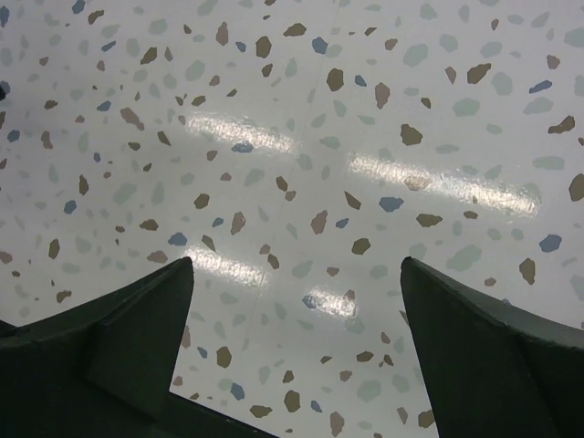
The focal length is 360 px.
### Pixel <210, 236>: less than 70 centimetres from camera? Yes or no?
yes

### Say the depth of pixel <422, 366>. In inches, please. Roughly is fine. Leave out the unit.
5

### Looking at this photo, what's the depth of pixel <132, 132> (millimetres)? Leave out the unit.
336

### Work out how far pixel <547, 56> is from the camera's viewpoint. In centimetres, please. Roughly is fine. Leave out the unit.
27

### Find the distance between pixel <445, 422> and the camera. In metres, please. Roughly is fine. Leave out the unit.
0.11

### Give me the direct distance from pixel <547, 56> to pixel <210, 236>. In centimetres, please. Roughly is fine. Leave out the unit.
30

